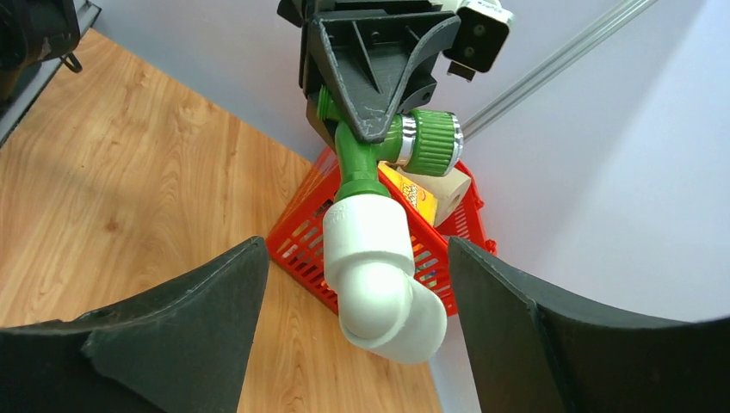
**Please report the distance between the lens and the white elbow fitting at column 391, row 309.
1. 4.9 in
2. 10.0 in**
1. 4.9 in

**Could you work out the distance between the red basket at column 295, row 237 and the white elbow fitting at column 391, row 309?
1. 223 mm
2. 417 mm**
2. 417 mm

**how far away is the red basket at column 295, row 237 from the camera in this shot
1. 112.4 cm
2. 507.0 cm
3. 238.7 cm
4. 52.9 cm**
4. 52.9 cm

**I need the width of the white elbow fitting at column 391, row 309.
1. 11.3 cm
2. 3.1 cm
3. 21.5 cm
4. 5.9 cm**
2. 3.1 cm

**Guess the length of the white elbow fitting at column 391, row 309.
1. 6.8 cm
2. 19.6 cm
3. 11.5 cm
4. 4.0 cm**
1. 6.8 cm

